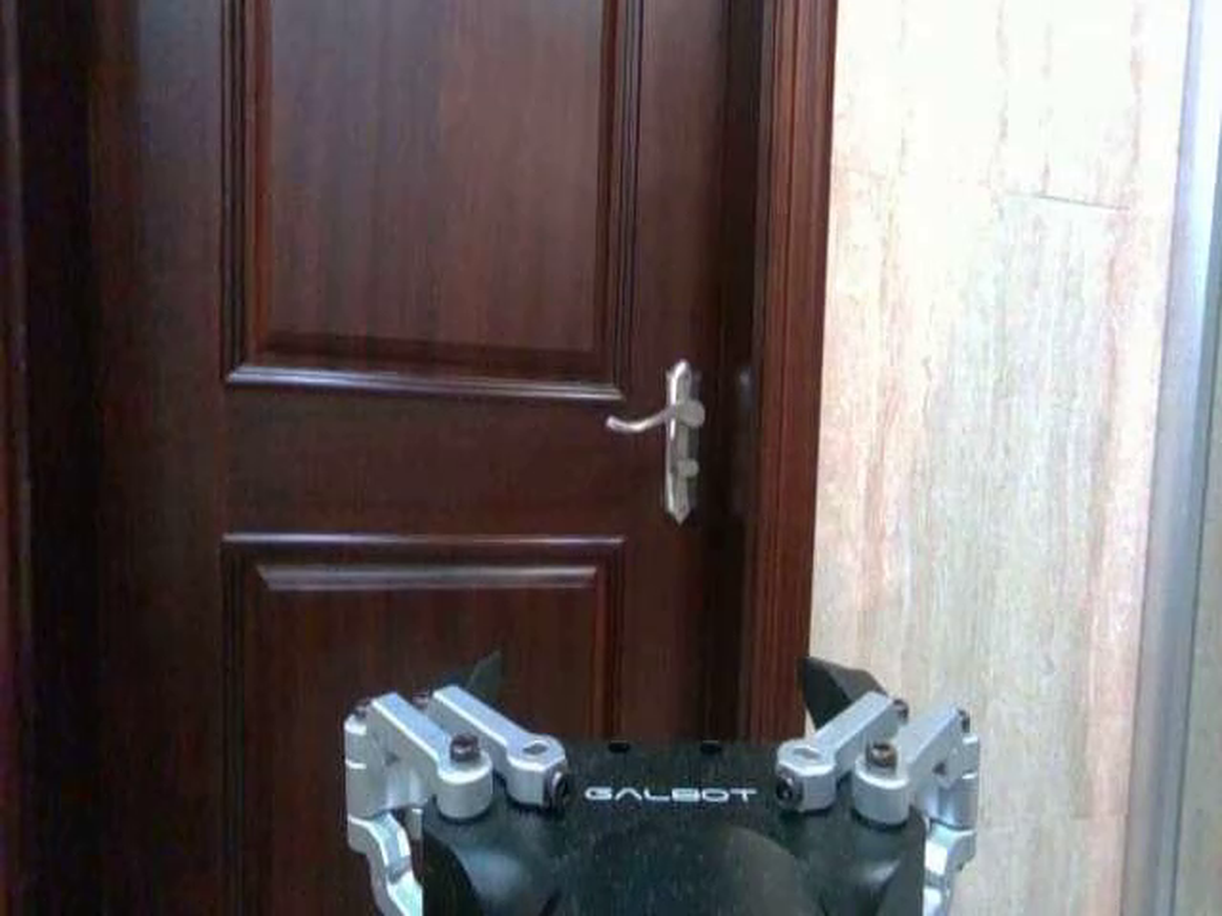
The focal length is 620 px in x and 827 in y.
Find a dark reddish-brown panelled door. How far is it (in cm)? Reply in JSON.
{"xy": [428, 382], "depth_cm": 71.2}
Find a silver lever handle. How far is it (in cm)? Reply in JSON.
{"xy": [674, 428], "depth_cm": 75.8}
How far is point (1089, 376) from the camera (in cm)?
78.8
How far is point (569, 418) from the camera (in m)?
0.747
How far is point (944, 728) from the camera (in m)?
0.141
